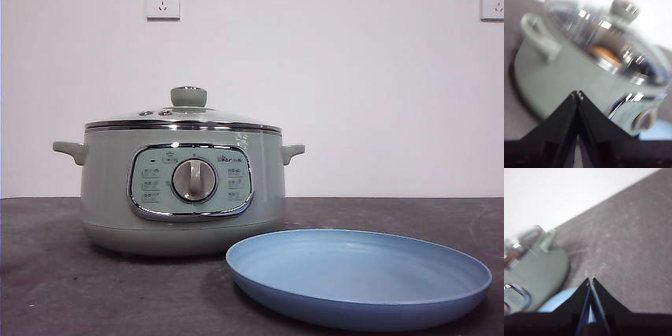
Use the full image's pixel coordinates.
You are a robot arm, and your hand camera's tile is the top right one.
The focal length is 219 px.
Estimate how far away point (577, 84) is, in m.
0.270
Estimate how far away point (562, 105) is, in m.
0.109
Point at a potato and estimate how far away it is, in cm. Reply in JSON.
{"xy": [605, 52], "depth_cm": 39.6}
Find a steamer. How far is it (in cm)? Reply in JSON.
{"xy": [578, 82], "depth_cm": 26.9}
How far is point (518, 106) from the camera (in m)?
0.328
